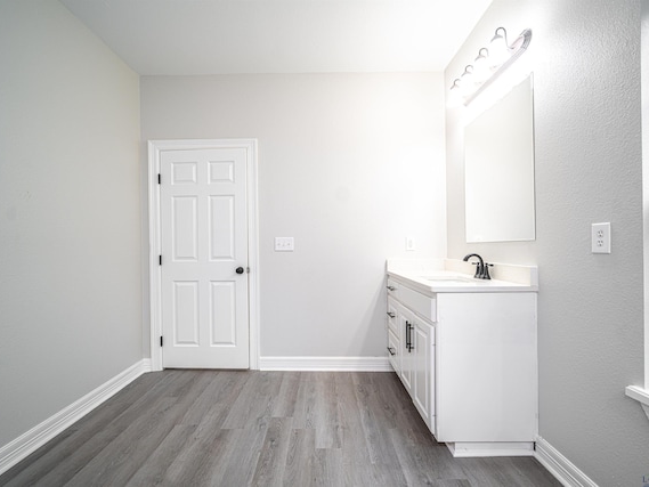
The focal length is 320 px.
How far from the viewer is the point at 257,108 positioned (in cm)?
286

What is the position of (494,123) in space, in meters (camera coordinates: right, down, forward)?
(1.08, -0.76, 2.02)

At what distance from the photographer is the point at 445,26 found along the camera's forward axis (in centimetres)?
223

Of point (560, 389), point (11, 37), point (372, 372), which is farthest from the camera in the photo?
point (372, 372)

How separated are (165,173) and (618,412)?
10.7 feet

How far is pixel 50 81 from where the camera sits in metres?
1.98

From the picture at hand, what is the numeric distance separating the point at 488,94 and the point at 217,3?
1842mm

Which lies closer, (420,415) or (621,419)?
(621,419)

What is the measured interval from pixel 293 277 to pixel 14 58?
2196 mm

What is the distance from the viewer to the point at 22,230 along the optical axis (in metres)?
1.77

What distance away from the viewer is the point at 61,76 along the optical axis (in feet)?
6.74

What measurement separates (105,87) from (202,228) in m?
1.27

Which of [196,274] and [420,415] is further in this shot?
[196,274]

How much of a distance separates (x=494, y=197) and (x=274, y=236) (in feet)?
5.75

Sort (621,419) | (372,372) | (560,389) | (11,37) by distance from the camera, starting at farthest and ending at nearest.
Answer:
(372,372) > (11,37) > (560,389) > (621,419)

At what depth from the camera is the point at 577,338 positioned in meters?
1.35

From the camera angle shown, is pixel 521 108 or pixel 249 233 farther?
pixel 249 233

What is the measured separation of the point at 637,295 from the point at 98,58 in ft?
11.2

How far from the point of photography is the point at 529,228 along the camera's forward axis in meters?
1.68

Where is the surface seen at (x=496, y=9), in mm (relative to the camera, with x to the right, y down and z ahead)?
(1068, -1447, 1968)

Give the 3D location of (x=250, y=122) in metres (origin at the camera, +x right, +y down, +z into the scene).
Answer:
(-0.65, -1.07, 2.86)

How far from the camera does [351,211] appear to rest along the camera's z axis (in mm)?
2826

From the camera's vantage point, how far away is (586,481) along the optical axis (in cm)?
130
